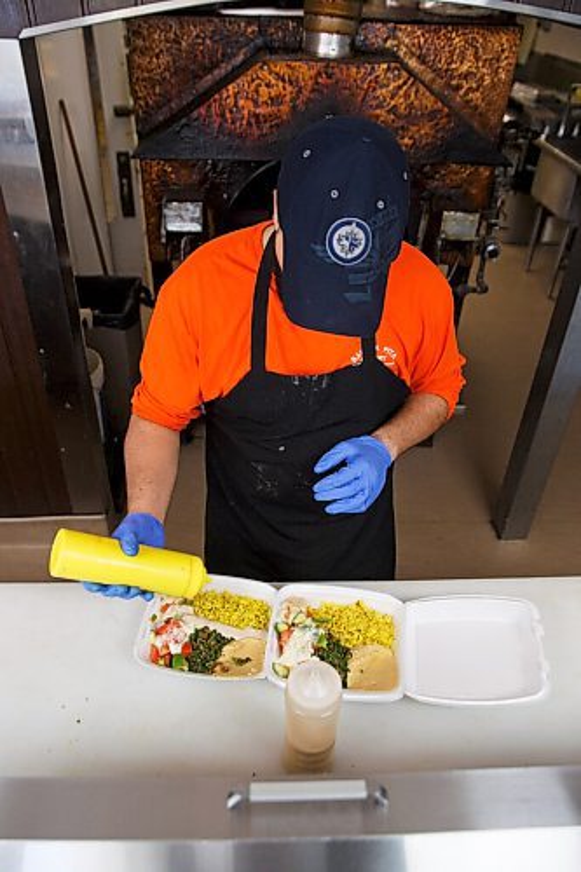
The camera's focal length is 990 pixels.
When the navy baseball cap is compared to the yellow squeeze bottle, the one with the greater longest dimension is the navy baseball cap.
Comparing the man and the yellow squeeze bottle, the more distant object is the man.
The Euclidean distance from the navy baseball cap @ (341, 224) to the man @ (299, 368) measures 27 centimeters.
